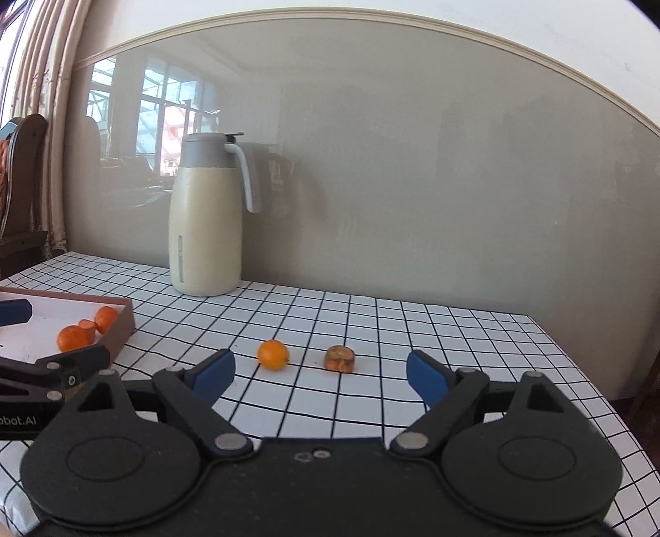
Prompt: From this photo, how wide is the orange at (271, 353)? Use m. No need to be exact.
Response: about 0.04 m

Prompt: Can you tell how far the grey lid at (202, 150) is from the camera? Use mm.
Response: about 425 mm

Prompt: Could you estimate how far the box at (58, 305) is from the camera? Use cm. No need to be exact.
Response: about 33 cm

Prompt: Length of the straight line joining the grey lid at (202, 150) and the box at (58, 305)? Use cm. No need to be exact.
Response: about 33 cm

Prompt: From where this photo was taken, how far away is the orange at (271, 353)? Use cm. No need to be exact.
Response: about 33 cm

